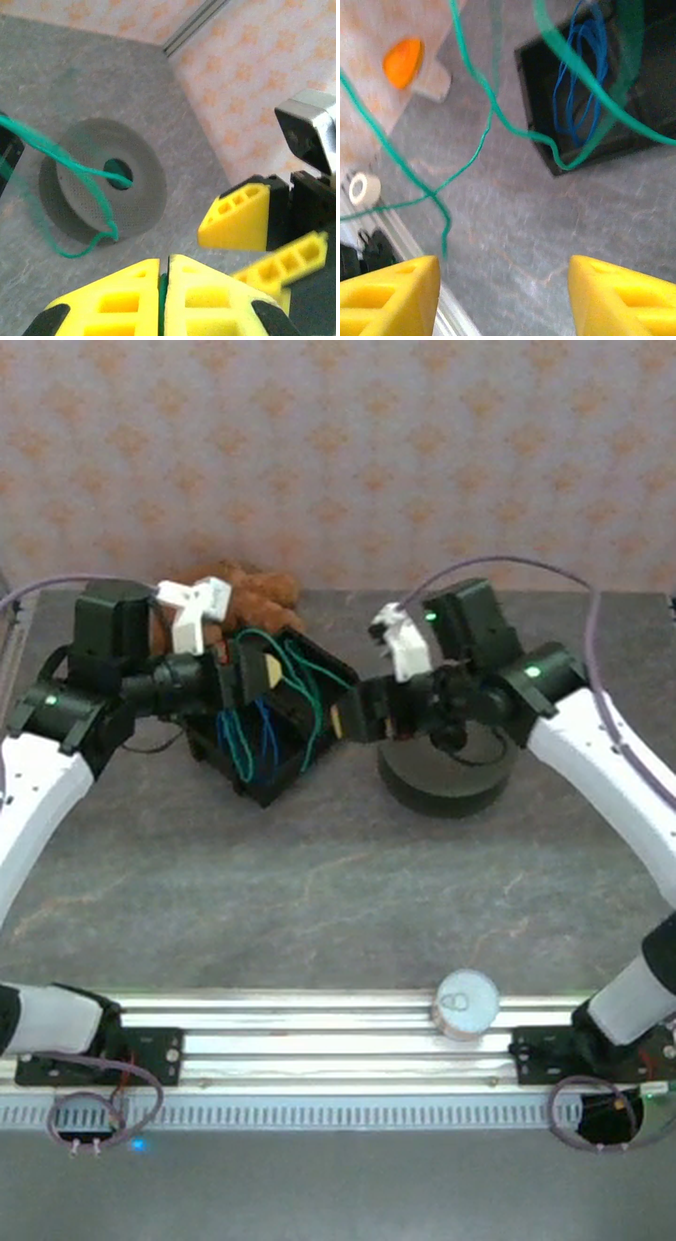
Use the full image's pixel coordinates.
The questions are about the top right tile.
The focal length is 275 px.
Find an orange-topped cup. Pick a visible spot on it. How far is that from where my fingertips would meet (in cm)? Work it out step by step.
Where the fingertips would meet: pixel (504, 268), depth ~ 9.3 cm
Orange-topped cup: pixel (405, 66), depth ~ 47.3 cm
Ahead = object depth - fingertip depth = 47.3 - 9.3 = 38.0 cm
Right of the fingertips ~ -16.9 cm
Down from the fingertips ~ -20.7 cm
Total distance = sqrt(ahead**2 + right**2 + down**2) = sqrt(38.0**2 + (-16.9)**2 + (-20.7)**2) = 46.5 cm
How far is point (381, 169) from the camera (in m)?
0.629
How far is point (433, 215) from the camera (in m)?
0.501
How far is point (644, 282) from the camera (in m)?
0.071
